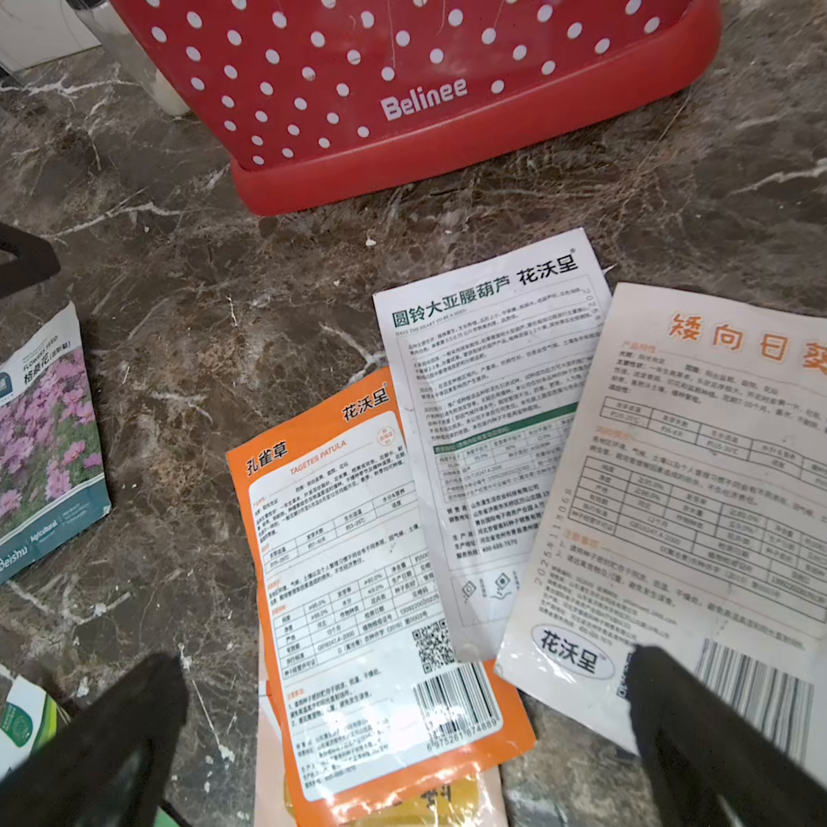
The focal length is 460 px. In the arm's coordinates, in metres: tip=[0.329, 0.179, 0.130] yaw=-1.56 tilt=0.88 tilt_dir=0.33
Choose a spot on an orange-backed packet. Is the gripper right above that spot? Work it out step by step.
Orange-backed packet: at (394, 721)
Going straight down, the gripper lands at: (500, 634)
Gap right in the picture ≈ -0.046 m
Gap up in the picture ≈ -0.033 m
Picture right, in the arm's axes = (cos(yaw), sin(yaw)) = (cos(-1.56), sin(-1.56)) = (0.011, -1.000)
Picture up, in the arm's axes = (-sin(yaw), cos(yaw)) = (1.000, 0.011)
Move = gap right * picture right + gap up * picture up = -0.046 * (0.011, -1.000) + (-0.033) * (1.000, 0.011) = (-0.034, 0.046) m
Target = tip + move = (0.329, 0.179) + (-0.034, 0.046) = (0.295, 0.225) m
Distance to move = sqrt((-0.034)^2 + 0.046^2) = 0.057 m
Lined up (within 0.02 m)? 0.057 >= 0.02, so no
